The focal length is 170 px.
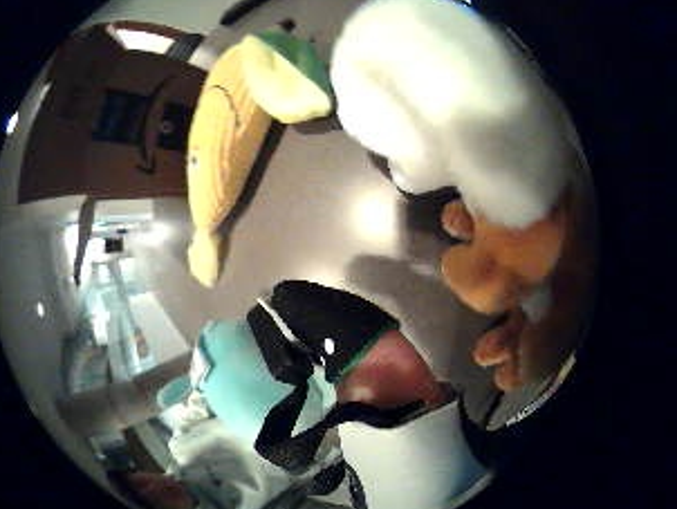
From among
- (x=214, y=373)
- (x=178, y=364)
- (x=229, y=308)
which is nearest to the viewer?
(x=214, y=373)

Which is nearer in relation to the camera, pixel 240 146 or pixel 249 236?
pixel 240 146

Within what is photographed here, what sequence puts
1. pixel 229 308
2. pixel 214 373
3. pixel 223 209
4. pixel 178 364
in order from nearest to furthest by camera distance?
pixel 214 373 < pixel 223 209 < pixel 229 308 < pixel 178 364

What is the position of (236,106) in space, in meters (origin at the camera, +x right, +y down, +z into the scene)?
(-0.063, -0.101, 0.078)

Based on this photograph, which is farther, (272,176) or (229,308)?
(229,308)

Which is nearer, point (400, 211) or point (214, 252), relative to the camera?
point (400, 211)

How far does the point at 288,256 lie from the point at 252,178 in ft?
0.29

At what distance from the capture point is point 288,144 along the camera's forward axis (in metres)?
0.13

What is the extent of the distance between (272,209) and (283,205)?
13mm

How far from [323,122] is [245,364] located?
0.19m

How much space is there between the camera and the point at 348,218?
123mm

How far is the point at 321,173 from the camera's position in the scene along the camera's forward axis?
0.405 ft

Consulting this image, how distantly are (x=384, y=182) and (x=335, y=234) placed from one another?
0.05 metres

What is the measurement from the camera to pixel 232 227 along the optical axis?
0.17 m

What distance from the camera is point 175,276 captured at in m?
0.25

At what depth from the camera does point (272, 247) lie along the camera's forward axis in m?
0.15

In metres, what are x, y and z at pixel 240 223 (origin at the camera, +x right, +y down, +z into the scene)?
(-0.101, -0.033, 0.161)

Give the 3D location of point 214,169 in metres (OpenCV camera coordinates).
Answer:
(-0.088, -0.063, 0.097)

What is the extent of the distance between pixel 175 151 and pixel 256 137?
0.16 metres

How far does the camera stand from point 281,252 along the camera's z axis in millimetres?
148

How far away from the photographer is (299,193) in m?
0.13

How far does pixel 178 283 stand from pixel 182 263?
0.220ft

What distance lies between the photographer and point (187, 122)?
136 mm
